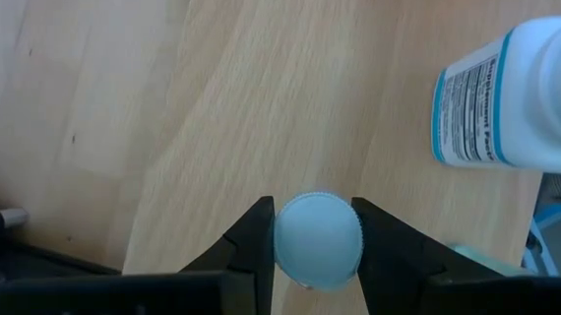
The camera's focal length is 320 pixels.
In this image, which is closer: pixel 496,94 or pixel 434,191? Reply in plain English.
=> Going with pixel 496,94.
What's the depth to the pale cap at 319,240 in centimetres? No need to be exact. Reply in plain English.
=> Estimated at 9 centimetres.
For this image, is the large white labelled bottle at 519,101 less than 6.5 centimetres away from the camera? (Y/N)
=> N
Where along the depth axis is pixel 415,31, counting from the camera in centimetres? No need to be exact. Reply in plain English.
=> About 16 centimetres from the camera.
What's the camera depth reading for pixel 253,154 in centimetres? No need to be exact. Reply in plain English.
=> 16 centimetres from the camera.
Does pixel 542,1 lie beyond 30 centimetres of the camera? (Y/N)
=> N
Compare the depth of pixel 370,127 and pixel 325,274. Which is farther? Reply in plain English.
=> My answer is pixel 370,127.
